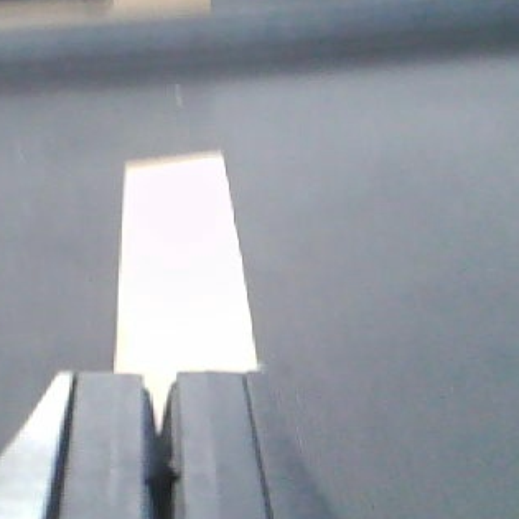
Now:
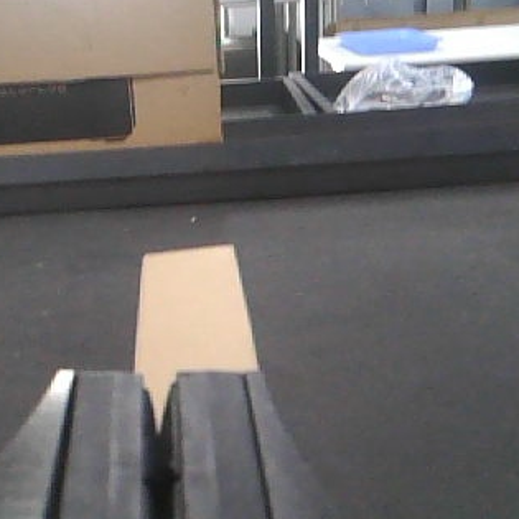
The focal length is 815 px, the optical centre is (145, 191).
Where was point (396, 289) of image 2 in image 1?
[389, 178]
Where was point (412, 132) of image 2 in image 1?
[412, 0]
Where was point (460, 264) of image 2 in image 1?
[456, 149]
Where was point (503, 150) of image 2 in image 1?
[506, 18]
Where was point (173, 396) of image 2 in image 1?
on the gripper
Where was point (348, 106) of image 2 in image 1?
out of view
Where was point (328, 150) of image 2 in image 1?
[322, 21]
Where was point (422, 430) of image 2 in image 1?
[412, 339]
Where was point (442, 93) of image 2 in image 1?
out of view
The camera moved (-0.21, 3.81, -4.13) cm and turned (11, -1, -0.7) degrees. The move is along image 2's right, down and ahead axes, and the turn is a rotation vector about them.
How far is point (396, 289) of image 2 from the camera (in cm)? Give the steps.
Same point in image 1: (389, 178)
Lens distortion: small
Corrected for the turn = (389, 178) rotated by (-11, 1, 0.7) degrees = (408, 340)
Parallax in y = 340 - 289 = 51 px
Pixels from centre = 340 - 191 = 149 px
Depth = (focal length * move down - pixels from centre * move ahead) / parallax = (815 * 3.81 - 149 * (-4.13)) / 51 = (3105.15 - (-615.37)) / 51 = 3720.52 / 51 = 73.0 cm
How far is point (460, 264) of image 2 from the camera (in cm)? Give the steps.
Same point in image 1: (456, 149)
Lens distortion: small
Corrected for the turn = (456, 149) rotated by (-11, 1, 0.7) degrees = (475, 310)
Parallax in y = 310 - 264 = 46 px
Pixels from centre = 310 - 191 = 119 px
Depth = (focal length * move down - pixels from centre * move ahead) / parallax = (815 * 3.81 - 119 * (-4.13)) / 46 = (3105.15 - (-491.47)) / 46 = 3596.62 / 46 = 78.2 cm
